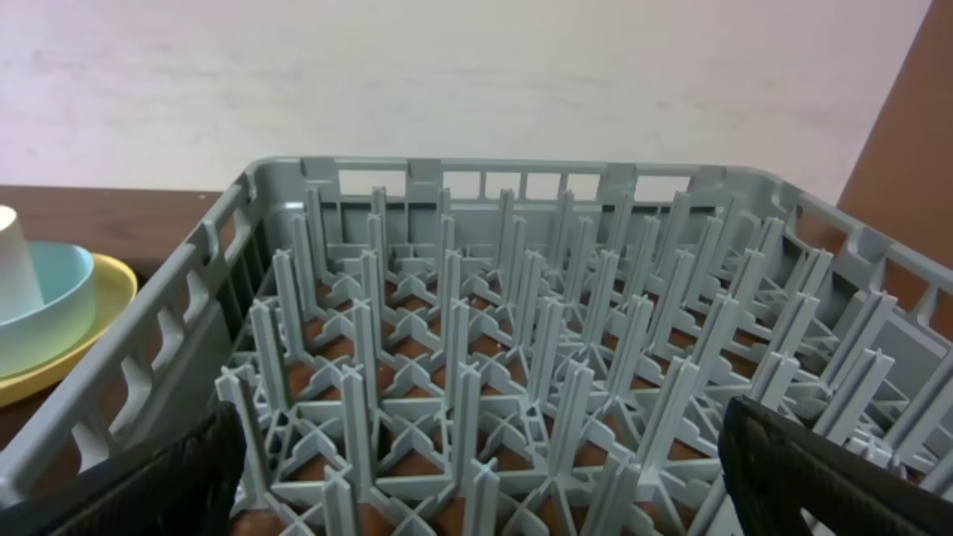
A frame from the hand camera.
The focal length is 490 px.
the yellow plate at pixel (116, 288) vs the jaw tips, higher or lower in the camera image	higher
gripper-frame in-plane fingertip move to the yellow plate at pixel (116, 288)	11.3 inches to the left, then 4.1 inches down
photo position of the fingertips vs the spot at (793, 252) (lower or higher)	lower
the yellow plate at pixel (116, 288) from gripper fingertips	16.0 inches
